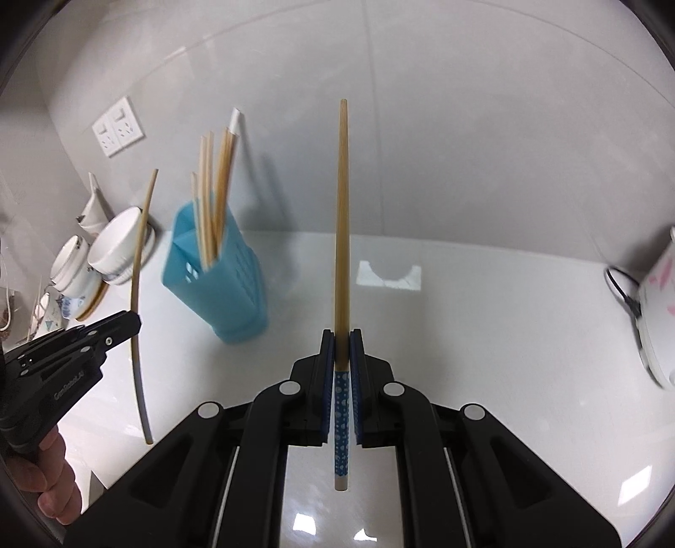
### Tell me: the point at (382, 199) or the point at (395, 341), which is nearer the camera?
the point at (395, 341)

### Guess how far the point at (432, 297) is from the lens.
32.6 centimeters

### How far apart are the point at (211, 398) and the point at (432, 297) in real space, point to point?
31.6 centimeters

